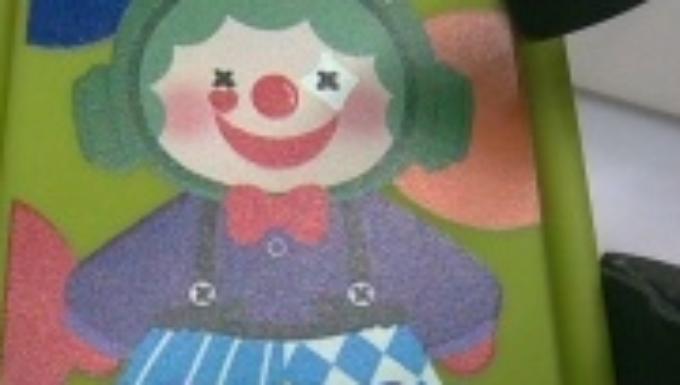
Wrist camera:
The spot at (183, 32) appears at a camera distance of 9.8 cm.
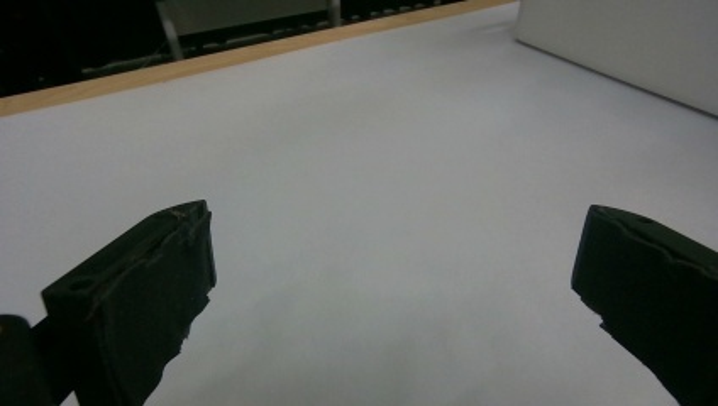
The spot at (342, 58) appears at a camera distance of 40.1 cm.
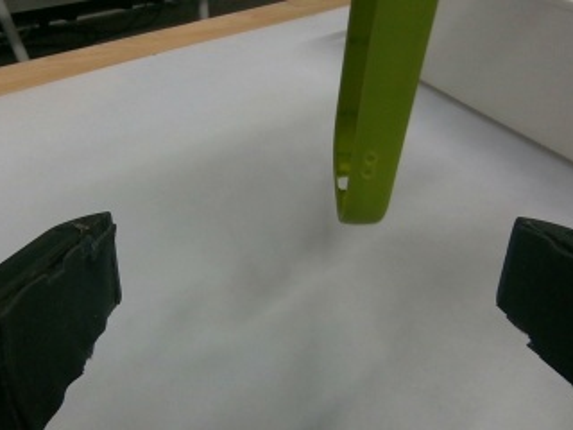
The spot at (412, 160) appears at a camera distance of 28.0 cm.
